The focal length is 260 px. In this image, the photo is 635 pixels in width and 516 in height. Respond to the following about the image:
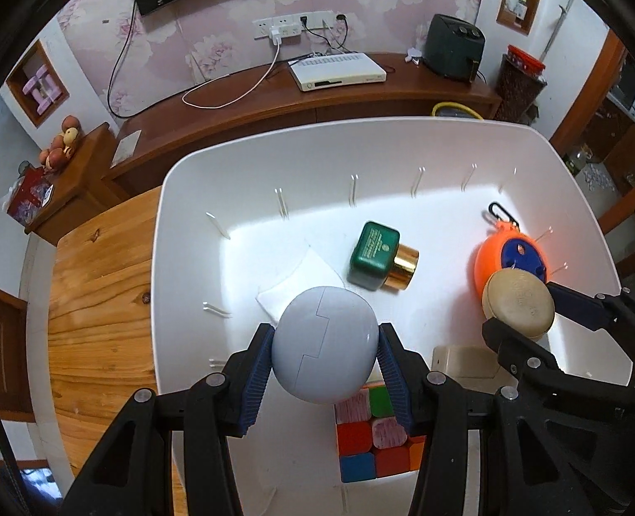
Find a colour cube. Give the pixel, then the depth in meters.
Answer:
(373, 436), 0.101 meters

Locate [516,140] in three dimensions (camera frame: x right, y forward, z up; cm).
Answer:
(17.5, 15.9, 10.6)

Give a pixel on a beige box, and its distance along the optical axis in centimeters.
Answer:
(465, 361), 13.8 centimeters

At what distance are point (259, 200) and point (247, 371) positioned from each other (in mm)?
138

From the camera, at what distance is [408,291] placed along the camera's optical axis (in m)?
0.18

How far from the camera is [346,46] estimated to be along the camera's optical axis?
83.8 centimetres

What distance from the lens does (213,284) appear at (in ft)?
0.57

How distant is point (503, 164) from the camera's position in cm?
18.6

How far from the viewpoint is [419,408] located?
0.204 ft

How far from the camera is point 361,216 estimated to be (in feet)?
0.69

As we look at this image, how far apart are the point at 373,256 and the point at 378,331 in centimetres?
5.9

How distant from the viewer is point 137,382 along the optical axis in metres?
0.16

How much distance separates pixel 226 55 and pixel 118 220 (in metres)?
0.97

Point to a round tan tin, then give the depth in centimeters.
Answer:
(519, 305), 10.9 centimeters

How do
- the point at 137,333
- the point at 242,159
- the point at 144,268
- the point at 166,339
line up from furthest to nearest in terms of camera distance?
1. the point at 144,268
2. the point at 137,333
3. the point at 242,159
4. the point at 166,339

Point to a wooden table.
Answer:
[98, 278]

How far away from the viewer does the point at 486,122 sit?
0.476 ft

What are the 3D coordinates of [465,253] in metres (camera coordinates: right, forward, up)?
(0.127, 0.194, 0.005)

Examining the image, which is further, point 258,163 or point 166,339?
point 258,163

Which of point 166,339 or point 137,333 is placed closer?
point 166,339

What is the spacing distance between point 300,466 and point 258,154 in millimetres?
213

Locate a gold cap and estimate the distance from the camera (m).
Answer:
[404,267], 0.158 m

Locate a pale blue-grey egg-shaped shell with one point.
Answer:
(323,353)
